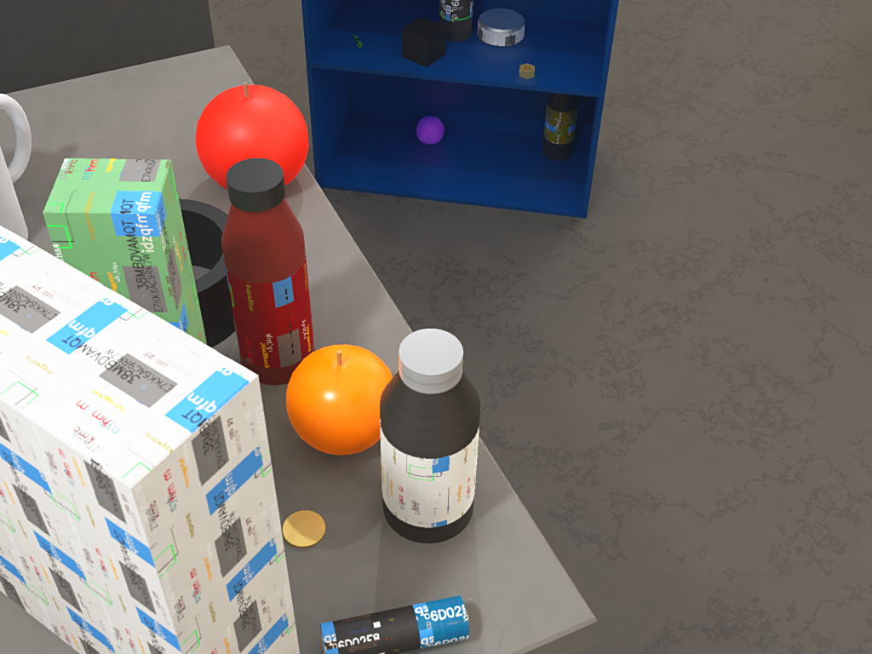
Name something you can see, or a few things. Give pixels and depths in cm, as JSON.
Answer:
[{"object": "bottle", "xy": [266, 272], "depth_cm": 58.4}]

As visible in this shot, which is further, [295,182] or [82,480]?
[295,182]

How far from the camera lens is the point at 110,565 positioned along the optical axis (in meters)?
0.404

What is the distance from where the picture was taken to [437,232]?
78.71 inches

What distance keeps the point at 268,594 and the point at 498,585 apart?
5.56 inches

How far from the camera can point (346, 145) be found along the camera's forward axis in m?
2.175

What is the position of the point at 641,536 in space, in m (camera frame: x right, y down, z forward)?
(0.294, 0.300, 1.533)

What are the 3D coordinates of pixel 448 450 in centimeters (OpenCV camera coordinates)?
(0.6, 5.9, 51.7)

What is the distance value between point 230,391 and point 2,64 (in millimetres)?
711

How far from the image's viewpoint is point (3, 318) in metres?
0.392

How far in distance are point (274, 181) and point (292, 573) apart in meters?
0.204

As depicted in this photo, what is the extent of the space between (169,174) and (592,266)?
1515mm

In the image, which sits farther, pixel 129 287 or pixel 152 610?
pixel 129 287

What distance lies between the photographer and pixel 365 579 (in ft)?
1.818

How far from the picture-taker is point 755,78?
2.392 m

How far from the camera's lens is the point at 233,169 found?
22.32 inches

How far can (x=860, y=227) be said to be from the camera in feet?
6.660

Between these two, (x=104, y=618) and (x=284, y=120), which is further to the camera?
(x=284, y=120)
